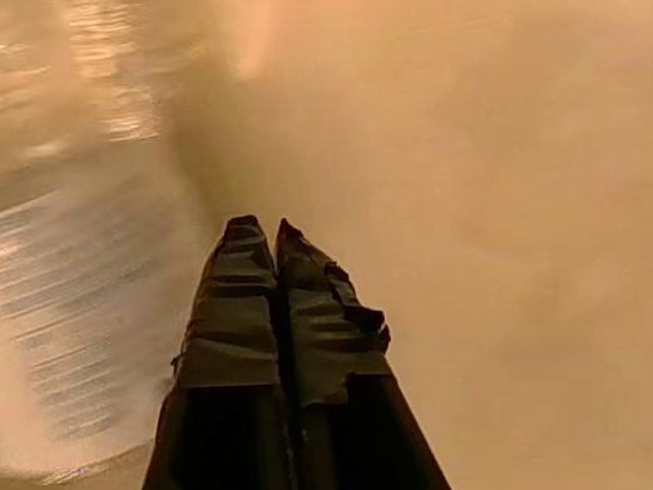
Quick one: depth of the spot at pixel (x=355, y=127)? 198 mm
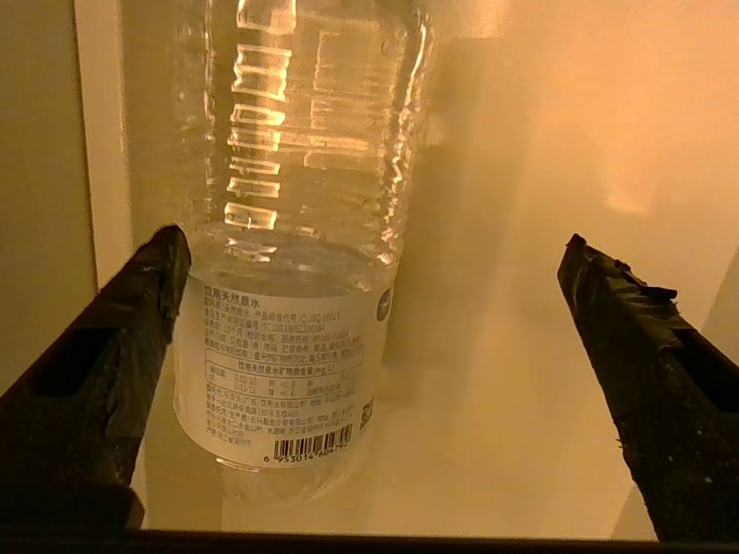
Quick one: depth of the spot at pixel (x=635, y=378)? 96 mm
